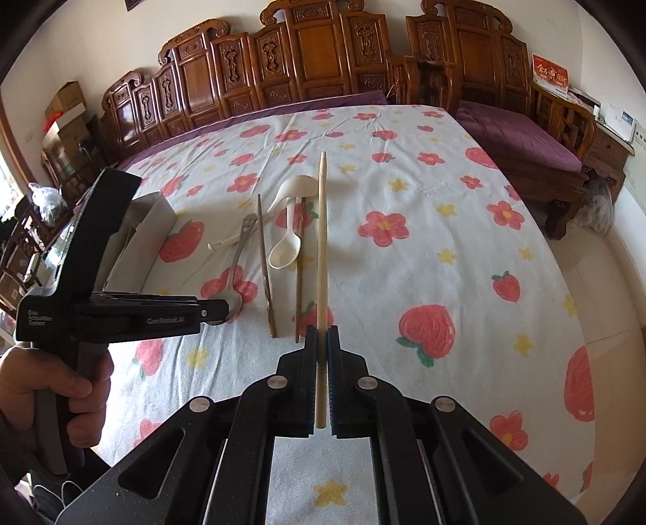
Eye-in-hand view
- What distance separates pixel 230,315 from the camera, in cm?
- roughly 22.2cm
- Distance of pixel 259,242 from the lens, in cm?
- roughly 27.9cm
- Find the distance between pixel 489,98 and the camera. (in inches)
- roughly 31.7in
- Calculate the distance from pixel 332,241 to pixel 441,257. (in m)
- roughly 0.115m
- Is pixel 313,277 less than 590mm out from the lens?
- yep
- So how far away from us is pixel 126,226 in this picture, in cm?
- roughly 34.2cm
